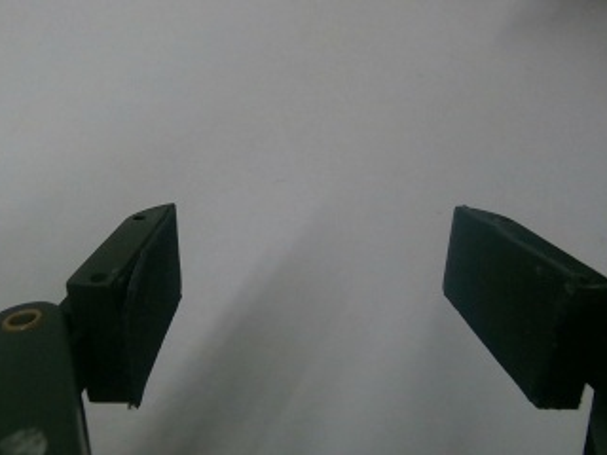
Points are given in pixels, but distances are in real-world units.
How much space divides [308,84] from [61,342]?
0.166 metres

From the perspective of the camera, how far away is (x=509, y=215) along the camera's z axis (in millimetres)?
173

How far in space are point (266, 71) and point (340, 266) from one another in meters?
0.105

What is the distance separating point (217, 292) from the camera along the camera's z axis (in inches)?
5.48

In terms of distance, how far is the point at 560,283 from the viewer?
0.072 meters

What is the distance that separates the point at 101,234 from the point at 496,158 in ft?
0.549

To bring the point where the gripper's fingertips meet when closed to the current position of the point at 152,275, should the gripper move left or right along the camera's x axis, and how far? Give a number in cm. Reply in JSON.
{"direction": "left", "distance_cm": 3.1}

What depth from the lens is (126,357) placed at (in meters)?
0.067

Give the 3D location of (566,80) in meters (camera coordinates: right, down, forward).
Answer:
(0.134, -0.076, 0.221)

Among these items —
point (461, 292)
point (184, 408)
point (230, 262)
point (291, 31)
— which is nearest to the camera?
point (461, 292)

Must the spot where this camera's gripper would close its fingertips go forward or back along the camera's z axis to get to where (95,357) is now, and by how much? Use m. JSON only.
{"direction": "back", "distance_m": 0.047}

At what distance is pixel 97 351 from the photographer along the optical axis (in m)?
0.066

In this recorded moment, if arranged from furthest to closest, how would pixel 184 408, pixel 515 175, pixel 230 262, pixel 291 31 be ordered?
pixel 291 31
pixel 515 175
pixel 230 262
pixel 184 408

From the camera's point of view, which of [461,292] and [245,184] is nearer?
[461,292]

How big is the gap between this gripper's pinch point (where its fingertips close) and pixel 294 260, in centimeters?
3.7

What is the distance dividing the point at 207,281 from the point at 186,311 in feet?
0.041

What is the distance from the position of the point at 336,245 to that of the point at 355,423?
0.060 m

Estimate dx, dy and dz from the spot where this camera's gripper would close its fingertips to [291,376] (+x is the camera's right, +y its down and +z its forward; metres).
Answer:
(-0.005, 0.041, 0.016)

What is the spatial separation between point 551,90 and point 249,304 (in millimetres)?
188

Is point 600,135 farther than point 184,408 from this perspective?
Yes

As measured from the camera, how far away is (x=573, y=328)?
7.2 cm

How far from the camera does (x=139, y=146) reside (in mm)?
164

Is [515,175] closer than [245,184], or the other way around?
[245,184]

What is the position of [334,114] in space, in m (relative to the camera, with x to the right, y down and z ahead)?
(0.014, -0.051, 0.188)

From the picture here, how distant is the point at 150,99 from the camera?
6.98 inches

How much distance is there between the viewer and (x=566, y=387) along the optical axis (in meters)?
0.075

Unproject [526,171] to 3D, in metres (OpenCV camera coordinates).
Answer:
(0.097, -0.024, 0.187)
